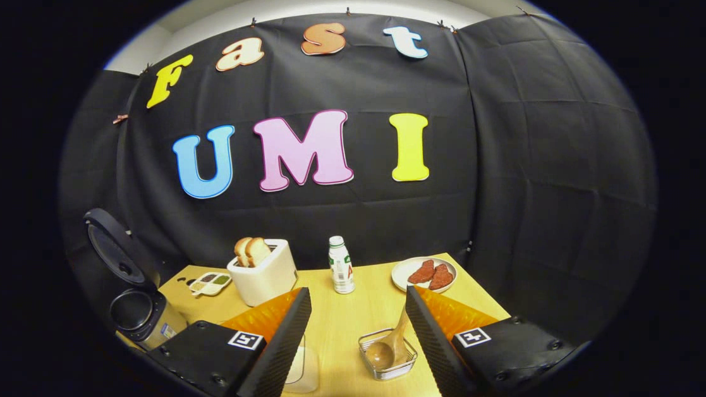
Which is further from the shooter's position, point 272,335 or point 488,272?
point 488,272

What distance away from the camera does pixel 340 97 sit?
69.9 cm

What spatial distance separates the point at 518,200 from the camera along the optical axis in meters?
0.61

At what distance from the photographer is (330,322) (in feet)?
1.36

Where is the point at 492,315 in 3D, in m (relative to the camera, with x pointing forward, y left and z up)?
(0.314, -0.329, -0.316)

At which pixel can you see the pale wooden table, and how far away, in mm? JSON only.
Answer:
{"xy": [356, 320], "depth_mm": 416}

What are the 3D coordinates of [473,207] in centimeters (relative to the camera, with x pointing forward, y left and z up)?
(85.3, -58.4, -4.7)

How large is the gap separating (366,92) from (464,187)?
63.6 cm

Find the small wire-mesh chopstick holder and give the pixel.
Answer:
[387,353]

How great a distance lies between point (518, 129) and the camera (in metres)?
0.57

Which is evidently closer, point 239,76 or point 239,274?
point 239,274

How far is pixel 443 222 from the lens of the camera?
2.759ft

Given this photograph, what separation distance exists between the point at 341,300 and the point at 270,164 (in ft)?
1.91

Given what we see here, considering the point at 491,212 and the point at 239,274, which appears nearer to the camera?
the point at 239,274

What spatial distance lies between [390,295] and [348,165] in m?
0.53

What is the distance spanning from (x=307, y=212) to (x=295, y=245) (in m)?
0.17

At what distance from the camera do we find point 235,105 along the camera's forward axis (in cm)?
62.9

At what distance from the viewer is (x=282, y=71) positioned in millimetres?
636

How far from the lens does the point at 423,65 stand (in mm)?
713
